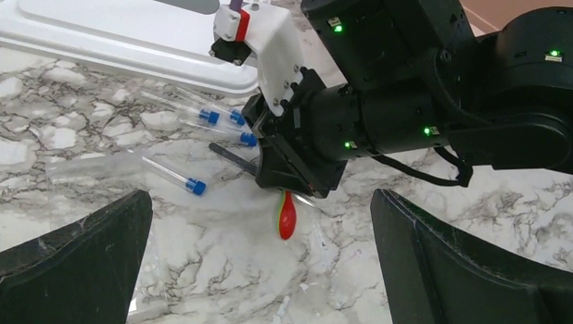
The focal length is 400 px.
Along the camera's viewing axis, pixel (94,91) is 38.9cm out.
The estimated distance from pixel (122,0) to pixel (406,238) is 42.2cm.
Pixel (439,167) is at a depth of 49.2cm.
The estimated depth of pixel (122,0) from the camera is 42.2cm.
